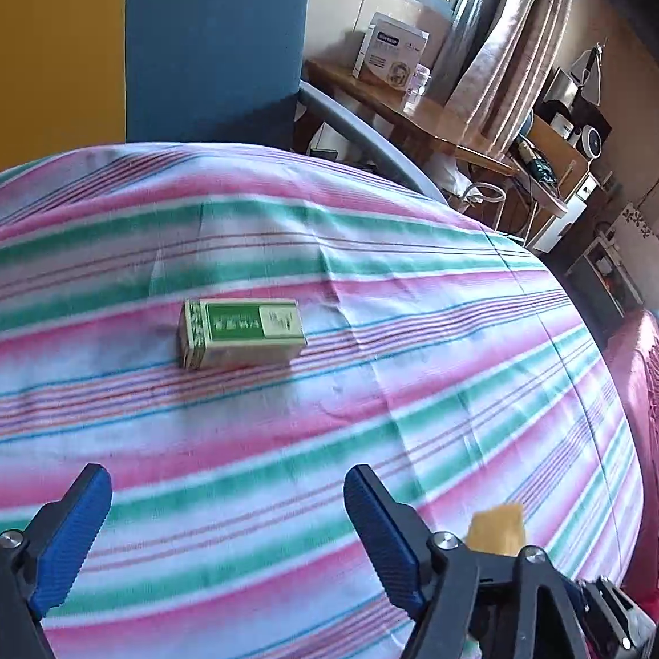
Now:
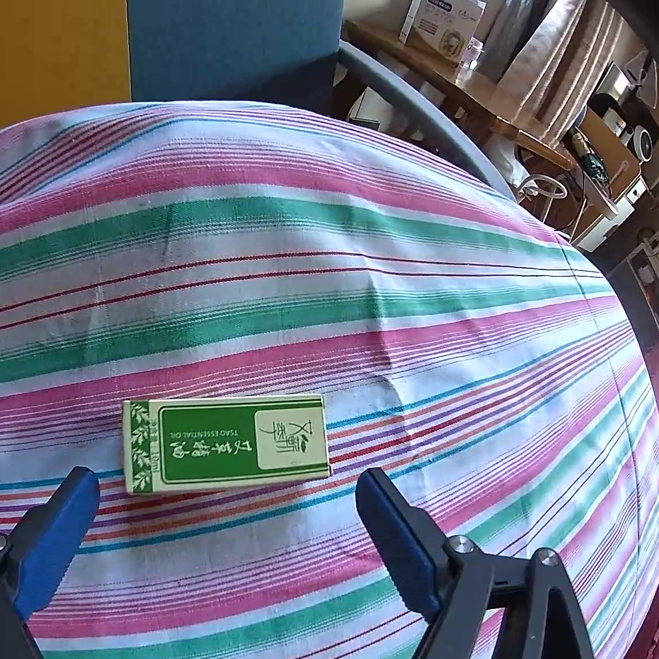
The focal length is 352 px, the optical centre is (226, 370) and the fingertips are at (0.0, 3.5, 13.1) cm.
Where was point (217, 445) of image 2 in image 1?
[240, 323]
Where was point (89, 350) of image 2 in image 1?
[152, 286]
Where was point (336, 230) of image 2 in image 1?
[296, 220]
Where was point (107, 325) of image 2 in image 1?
[164, 272]
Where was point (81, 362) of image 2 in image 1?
[146, 294]
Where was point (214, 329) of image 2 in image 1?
[229, 274]
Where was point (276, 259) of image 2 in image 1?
[261, 236]
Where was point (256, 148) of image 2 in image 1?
[247, 173]
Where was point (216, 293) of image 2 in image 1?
[228, 254]
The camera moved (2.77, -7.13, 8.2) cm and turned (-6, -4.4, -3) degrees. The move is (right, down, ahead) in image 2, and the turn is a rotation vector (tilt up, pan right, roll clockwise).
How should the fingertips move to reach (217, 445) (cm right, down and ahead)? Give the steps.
Match in image 1: (240, 323)
Lens distortion: small
Corrected for the turn = (240, 323) rotated by (6, 4.4, 3) degrees = (271, 286)
Disparity in y = 286 - 445 = -159 px
Pixels from centre = 286 - 370 = -84 px
Depth = (focal length * move down - pixels from centre * move ahead) / disparity = (352 * (-7.13) - (-84) * 8.2) / (-159) = (-2509.76 - (-688.8)) / (-159) = -1820.96 / (-159) = 11.5 cm
Right of the camera = (x - centre x) * depth / focal length = (217 - 226) * 11.5 / 352 = -0.3 cm
Down from the camera = (y - centre y) * depth / focal length = (445 - 370) * 11.5 / 352 = 2.5 cm
Offset = (right, down, depth) - fingertips = (-0.3, 2.5, 11.5) - (0.0, 3.5, 13.1) = (-0.3, -1.0, -1.6) cm
Between the fingers? maybe
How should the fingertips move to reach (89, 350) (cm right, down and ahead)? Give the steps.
Match in image 1: (152, 286)
Lens distortion: small
Corrected for the turn = (152, 286) rotated by (6, 4.4, 3) degrees = (183, 244)
Disparity in y = 244 - 350 = -106 px
Pixels from centre = 244 - 370 = -126 px
Depth = (focal length * move down - pixels from centre * move ahead) / disparity = (352 * (-7.13) - (-126) * 8.2) / (-106) = (-2509.76 - (-1033.2)) / (-106) = -1476.56 / (-106) = 13.9 cm
Right of the camera ~ -5.8 cm
Down from the camera ~ -0.8 cm
Offset = (right, down, depth) - fingertips = (-5.8, -0.8, 13.9) - (0.0, 3.5, 13.1) = (-5.8, -4.3, 0.8) cm
Between the fingers? no
